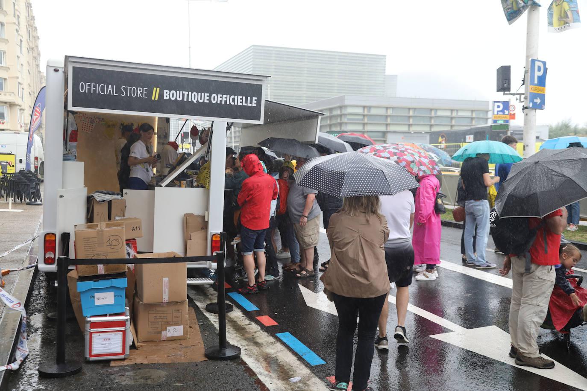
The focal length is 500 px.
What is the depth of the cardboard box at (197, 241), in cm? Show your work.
Opposite edges: (197, 231), (197, 256)
True size ≈ 30.6 cm
Apparent size = 256 - 231 = 25 px
Distance = focal length * true size / apparent size = 500 * 30.6 / 25 = 612.0 cm
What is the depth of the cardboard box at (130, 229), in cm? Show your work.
Opposite edges: (114, 220), (141, 220)
True size ≈ 30.9 cm
Apparent size = 141 - 114 = 27 px
Distance = focal length * true size / apparent size = 500 * 30.9 / 27 = 572.2 cm
